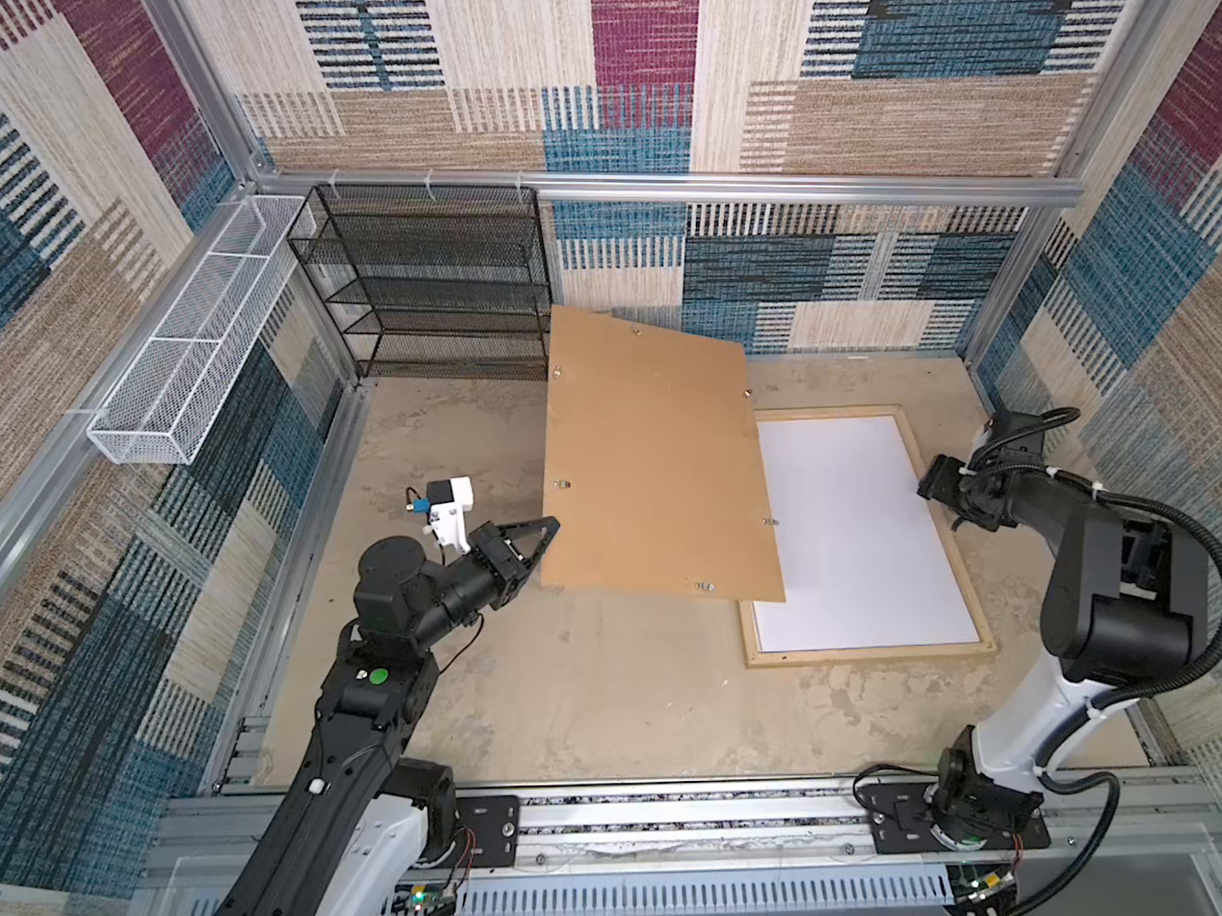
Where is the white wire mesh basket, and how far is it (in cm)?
(164, 402), 72.0 cm
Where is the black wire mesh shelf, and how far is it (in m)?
(392, 259), 1.083 m
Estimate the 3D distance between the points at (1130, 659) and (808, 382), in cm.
75.3
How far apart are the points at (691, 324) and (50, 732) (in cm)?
101.9
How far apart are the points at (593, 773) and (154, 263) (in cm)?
81.2
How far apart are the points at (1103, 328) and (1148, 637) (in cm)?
59.0
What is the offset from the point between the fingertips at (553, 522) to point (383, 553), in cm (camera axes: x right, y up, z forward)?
-13.2, -0.4, -15.8
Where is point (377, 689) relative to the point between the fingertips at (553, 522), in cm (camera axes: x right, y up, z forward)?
-12.8, -11.7, -18.0
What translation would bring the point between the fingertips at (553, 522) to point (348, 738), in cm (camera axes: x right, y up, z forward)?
-13.8, -14.3, -21.4
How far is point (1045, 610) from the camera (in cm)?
55.2
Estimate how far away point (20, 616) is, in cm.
59.5
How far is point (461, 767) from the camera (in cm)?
79.7
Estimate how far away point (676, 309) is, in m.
1.194
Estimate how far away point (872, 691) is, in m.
0.857
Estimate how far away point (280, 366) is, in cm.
103.4
